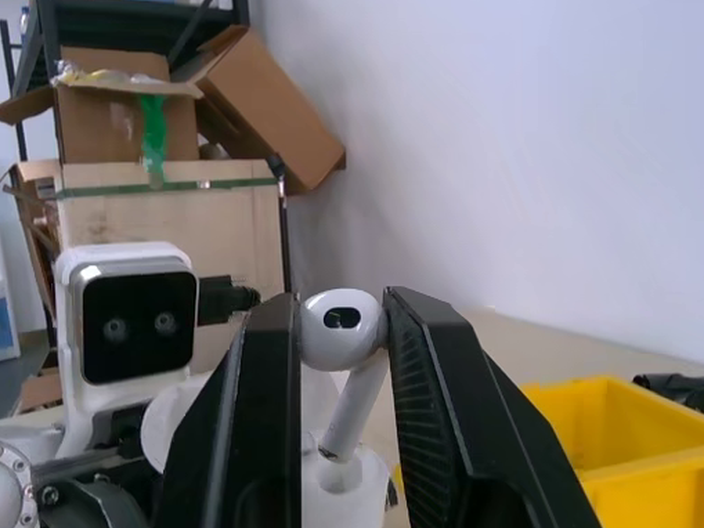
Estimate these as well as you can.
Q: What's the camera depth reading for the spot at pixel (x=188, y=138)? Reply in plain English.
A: It's roughly 1023mm from the lens.
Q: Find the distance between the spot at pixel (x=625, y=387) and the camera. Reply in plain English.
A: It's roughly 417mm from the lens.
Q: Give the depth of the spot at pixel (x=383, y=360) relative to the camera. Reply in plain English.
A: That's 100mm.
